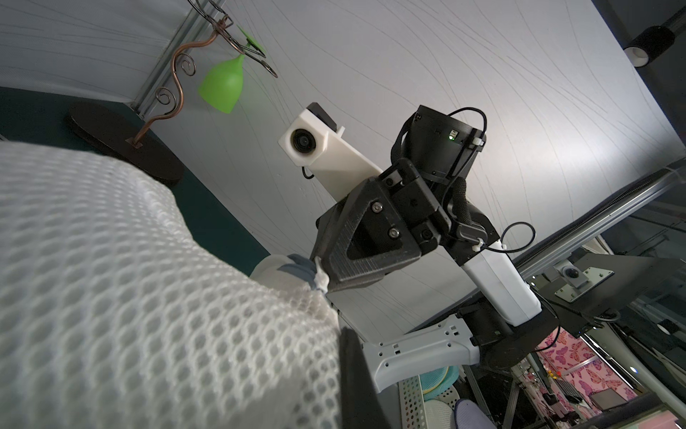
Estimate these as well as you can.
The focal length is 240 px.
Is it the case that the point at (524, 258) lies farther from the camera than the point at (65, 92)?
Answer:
yes
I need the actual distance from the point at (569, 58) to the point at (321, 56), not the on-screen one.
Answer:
57.2 centimetres
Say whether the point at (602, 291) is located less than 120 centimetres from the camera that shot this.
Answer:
yes
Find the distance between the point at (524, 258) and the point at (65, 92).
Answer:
115.8 centimetres
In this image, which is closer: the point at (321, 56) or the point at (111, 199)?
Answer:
the point at (111, 199)
